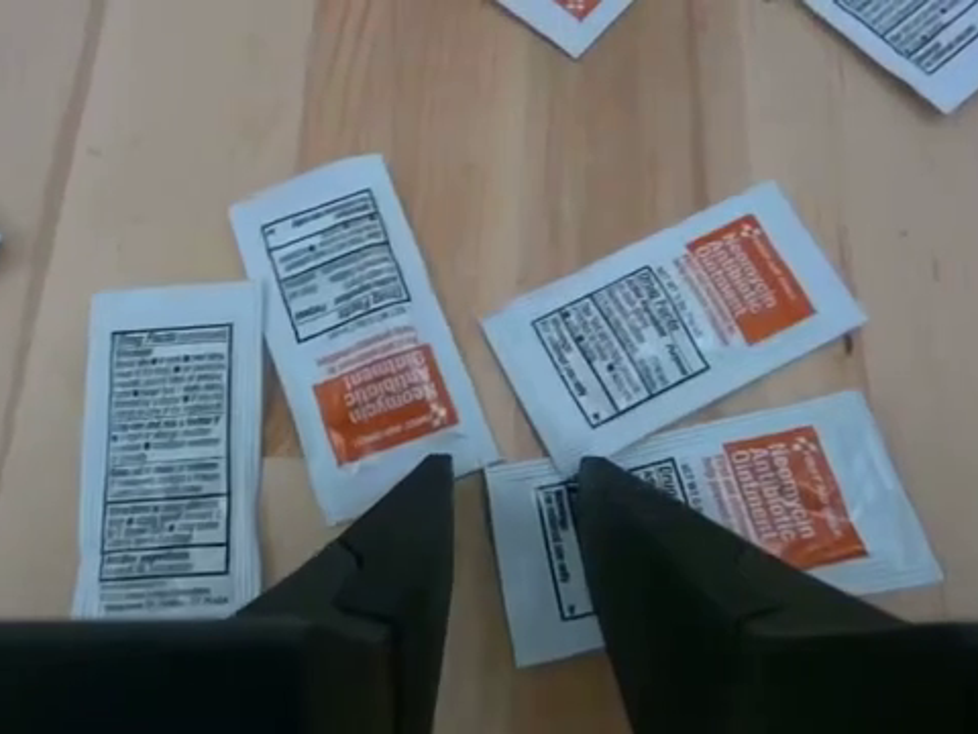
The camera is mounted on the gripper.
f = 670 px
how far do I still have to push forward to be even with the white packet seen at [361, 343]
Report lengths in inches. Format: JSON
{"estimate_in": 0.5}
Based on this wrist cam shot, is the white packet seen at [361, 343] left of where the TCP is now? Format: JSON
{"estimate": true}
